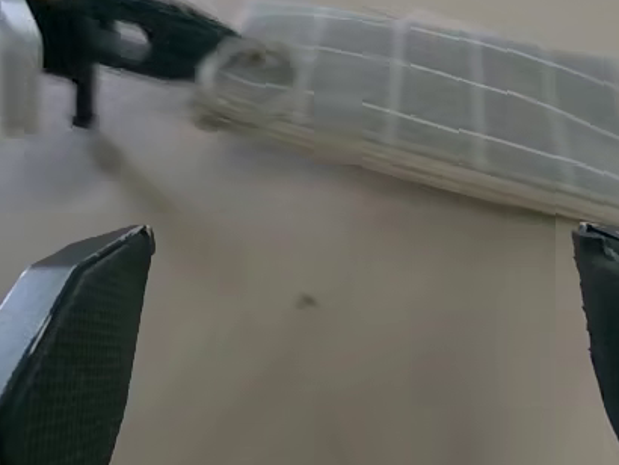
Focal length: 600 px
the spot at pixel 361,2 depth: 40.5 centimetres
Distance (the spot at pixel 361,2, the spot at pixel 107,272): 36.9 centimetres
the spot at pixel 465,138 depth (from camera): 27.8 centimetres
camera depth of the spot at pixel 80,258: 7.9 centimetres
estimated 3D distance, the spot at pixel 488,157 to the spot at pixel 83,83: 19.5 centimetres
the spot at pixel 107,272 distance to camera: 8.4 centimetres
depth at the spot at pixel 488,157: 27.3 centimetres
